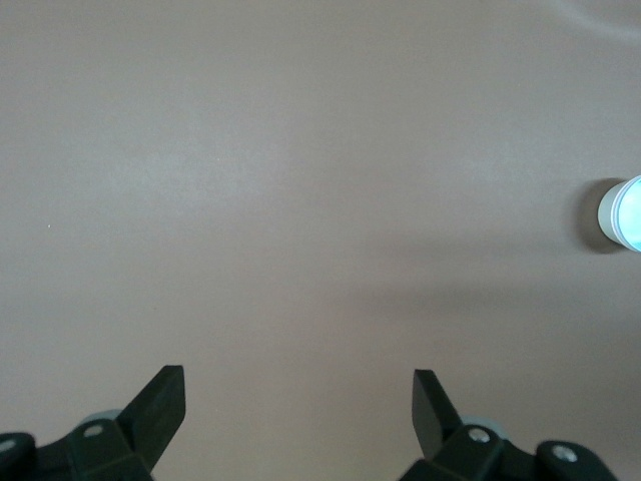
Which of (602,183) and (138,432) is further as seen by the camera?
(602,183)

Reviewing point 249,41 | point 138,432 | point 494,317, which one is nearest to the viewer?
point 138,432

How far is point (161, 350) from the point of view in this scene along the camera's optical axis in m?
0.619

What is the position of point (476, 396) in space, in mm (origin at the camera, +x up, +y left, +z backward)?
(-246, -248, -627)

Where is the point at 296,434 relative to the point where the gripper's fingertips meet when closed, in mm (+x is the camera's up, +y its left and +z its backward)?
(-248, 33, -467)

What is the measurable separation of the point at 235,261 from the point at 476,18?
0.522m

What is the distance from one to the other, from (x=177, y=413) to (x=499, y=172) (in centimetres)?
59.0

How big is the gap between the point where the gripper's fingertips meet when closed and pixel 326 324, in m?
0.458

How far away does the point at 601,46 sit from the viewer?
23.20 inches

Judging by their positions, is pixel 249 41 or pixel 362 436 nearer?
pixel 249 41

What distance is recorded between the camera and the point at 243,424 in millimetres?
630

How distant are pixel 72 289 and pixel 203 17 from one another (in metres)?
0.466

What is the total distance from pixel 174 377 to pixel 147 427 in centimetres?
2.2

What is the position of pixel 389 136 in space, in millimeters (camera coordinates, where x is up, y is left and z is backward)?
(166, -101, -596)

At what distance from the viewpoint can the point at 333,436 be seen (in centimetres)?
63.2

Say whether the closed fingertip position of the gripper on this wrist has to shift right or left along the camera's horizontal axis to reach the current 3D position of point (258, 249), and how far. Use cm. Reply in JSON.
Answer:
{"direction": "left", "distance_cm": 9.1}

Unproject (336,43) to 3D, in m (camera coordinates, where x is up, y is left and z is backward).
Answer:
(0.304, -0.019, -0.584)

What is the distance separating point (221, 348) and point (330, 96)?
1.405ft

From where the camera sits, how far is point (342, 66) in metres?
0.587

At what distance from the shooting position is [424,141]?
23.52 inches

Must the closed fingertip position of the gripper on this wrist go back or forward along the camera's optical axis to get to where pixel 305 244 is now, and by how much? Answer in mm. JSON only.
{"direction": "forward", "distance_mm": 443}

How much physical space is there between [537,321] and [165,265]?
1.964ft

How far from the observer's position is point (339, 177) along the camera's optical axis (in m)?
0.600

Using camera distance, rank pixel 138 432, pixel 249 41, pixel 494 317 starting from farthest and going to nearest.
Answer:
pixel 494 317 > pixel 249 41 > pixel 138 432

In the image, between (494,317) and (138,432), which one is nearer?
(138,432)

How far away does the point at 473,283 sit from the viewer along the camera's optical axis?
61.5cm

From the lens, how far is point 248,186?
600 millimetres
